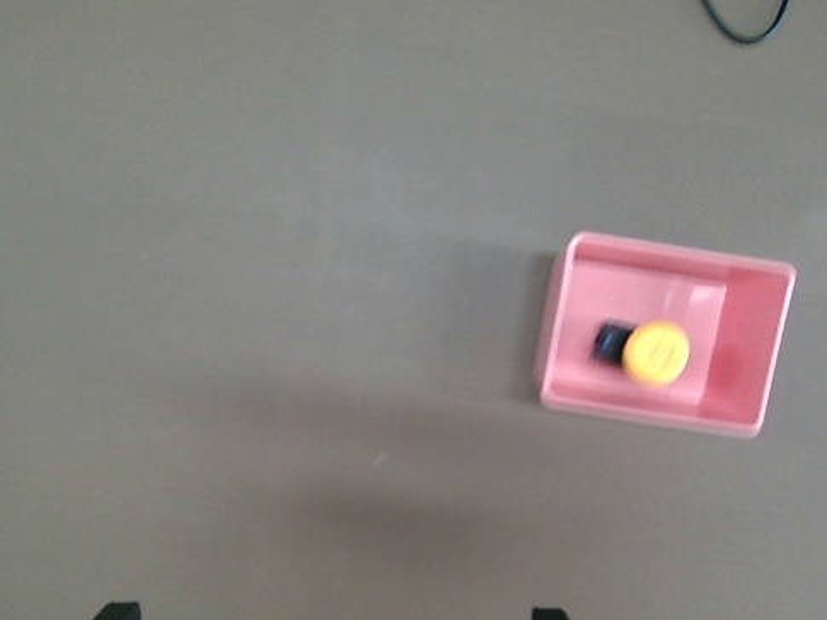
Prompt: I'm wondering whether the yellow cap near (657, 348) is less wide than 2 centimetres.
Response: No.

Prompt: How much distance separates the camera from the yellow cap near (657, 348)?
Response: 407 millimetres.

